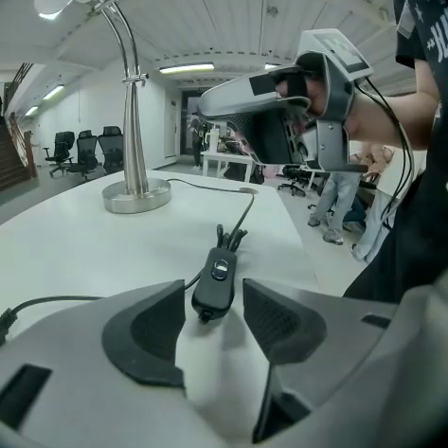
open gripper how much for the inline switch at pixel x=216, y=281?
My estimate is 2.5 centimeters.
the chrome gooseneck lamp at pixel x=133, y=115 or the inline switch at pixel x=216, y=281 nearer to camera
It's the inline switch.
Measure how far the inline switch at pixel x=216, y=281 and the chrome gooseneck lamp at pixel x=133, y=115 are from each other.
It's about 29.9 centimeters.
